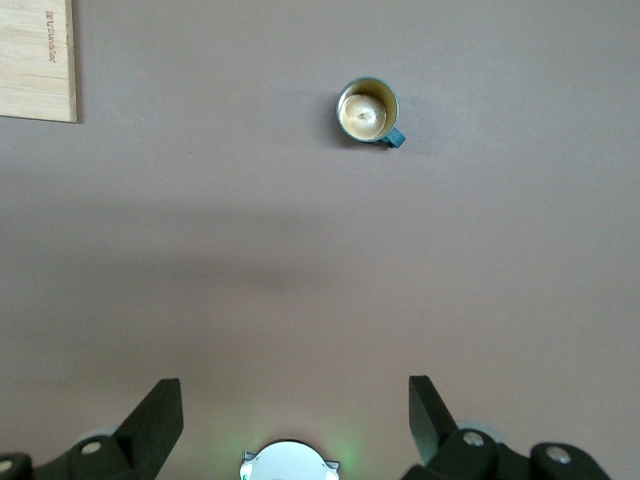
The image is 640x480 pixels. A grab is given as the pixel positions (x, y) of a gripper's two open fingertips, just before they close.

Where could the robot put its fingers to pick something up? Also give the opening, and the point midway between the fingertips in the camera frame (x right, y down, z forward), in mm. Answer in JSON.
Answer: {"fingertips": [[377, 119], [396, 131]], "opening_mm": 34, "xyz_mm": [95, -171, 568]}

